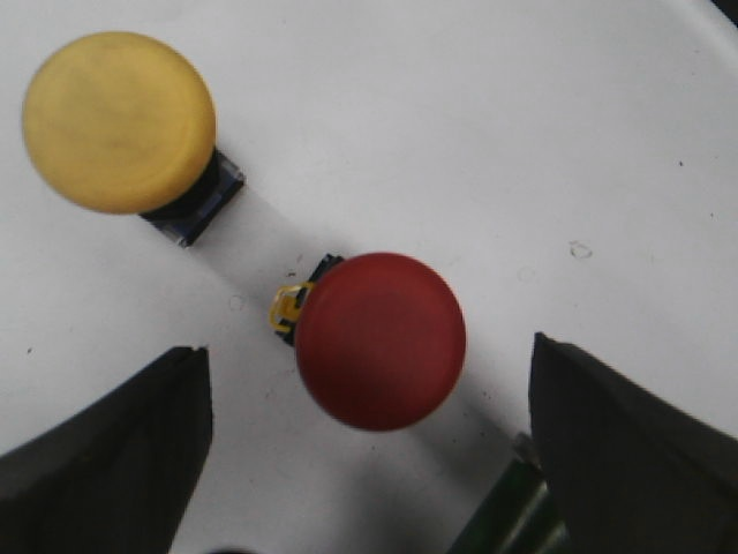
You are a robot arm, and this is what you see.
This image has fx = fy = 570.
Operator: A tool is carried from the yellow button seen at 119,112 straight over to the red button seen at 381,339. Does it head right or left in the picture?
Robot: right
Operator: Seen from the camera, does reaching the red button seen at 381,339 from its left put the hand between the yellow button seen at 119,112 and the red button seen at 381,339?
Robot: yes
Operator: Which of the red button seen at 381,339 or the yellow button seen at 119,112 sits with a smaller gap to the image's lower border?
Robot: the red button
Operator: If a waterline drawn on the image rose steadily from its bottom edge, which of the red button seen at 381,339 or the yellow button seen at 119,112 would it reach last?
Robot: the yellow button
